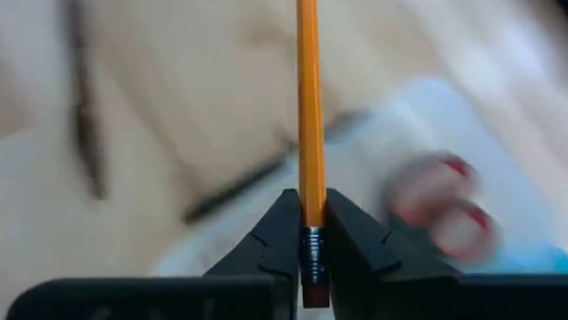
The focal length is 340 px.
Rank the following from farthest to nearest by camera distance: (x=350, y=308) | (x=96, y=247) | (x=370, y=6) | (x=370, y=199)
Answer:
(x=370, y=6) → (x=370, y=199) → (x=96, y=247) → (x=350, y=308)

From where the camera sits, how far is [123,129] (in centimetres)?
21.4

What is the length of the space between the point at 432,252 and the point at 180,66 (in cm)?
20.7

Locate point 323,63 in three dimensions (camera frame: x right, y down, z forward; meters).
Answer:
(0.029, -0.071, 0.250)

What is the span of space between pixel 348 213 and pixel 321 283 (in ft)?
0.061

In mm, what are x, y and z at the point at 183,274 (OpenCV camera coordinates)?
(-59, 68, 204)

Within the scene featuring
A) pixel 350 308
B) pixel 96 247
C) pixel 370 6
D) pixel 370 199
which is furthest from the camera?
pixel 370 6

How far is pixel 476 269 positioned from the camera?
229mm

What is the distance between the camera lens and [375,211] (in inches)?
9.12

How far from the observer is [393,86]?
0.257 metres

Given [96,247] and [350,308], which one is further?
[96,247]

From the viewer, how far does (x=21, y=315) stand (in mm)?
34

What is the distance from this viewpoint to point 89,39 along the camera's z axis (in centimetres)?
22.1

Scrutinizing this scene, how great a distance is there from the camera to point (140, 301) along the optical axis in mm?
34

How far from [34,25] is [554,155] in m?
0.393

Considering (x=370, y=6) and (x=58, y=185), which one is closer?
(x=58, y=185)

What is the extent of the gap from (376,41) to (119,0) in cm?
18.8

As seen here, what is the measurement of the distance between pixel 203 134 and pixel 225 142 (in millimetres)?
15

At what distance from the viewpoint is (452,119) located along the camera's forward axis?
26.0cm

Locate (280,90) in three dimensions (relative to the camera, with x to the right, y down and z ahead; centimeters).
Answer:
(-0.3, -4.9, 23.9)

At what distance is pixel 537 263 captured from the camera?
0.236 metres

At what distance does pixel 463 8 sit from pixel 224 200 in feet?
0.835

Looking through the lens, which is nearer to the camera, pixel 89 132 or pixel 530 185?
pixel 89 132
